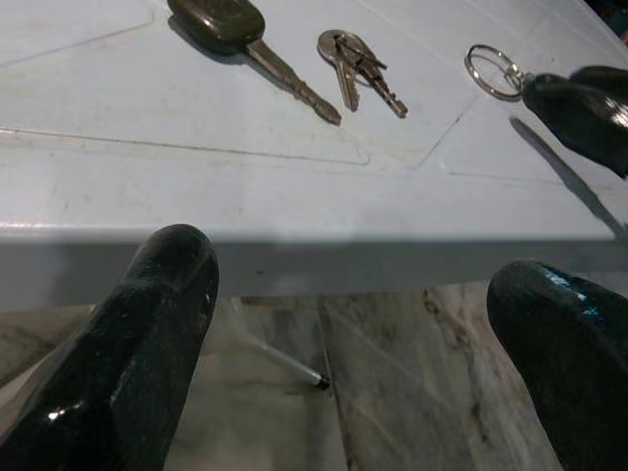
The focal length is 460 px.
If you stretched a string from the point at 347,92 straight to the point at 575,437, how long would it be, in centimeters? 16.3 cm.
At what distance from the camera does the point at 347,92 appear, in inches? 7.9 in.
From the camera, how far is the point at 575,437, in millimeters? 73 mm.
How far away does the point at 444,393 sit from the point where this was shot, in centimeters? 104.2 cm.
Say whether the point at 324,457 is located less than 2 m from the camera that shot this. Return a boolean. True
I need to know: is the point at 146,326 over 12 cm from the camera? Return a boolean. False
